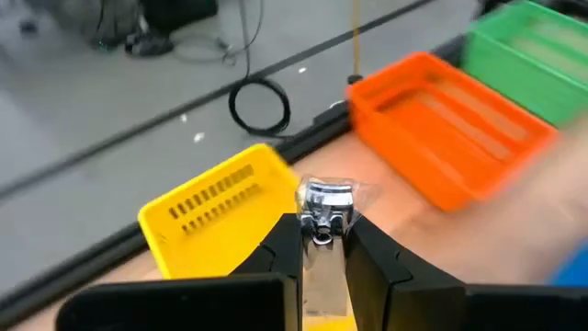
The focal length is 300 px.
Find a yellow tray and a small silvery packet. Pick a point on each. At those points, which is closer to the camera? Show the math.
Yellow tray: pixel (218, 219), depth ≈ 26.6 cm
Small silvery packet: pixel (323, 197), depth ≈ 9.6 cm
Compare the depths: 9.6 < 26.6
Closer to the camera: small silvery packet
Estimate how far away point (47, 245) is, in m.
1.187
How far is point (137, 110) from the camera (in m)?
1.617
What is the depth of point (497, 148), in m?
0.293
